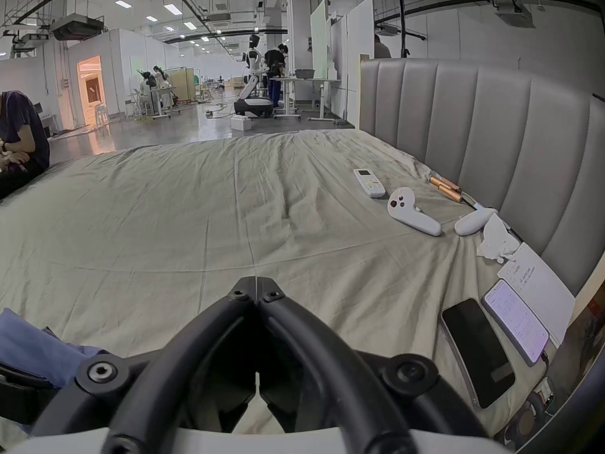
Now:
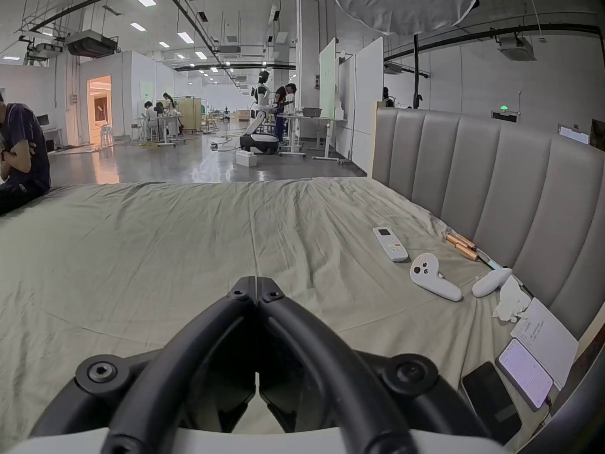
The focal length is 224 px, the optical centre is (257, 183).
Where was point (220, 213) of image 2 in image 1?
[206, 164]
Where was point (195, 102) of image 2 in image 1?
[187, 73]
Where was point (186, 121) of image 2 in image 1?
[179, 92]
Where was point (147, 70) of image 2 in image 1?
[136, 45]
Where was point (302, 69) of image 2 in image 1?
[294, 32]
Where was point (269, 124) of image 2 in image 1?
[263, 88]
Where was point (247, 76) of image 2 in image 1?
[239, 43]
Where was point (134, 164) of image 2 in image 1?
[131, 139]
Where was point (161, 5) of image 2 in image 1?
out of view
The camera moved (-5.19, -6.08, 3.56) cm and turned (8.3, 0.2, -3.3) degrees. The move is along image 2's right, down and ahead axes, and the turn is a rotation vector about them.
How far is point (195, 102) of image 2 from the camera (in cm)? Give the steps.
Same point in image 1: (187, 73)
Lens distortion: too large to triangulate
Depth by eye ~ 653.2 cm
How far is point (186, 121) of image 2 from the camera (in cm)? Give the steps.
Same point in image 1: (179, 92)
Lens distortion: too large to triangulate
Depth by eye ~ 671.1 cm
